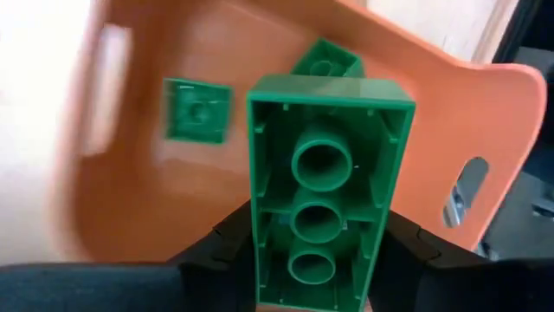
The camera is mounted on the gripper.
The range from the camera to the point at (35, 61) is 14.1 centimetres.
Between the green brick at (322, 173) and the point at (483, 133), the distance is 14.6 centimetres.
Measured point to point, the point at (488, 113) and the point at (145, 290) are 18.7 centimetres apart.
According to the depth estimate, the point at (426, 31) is 20.1 centimetres from the camera.
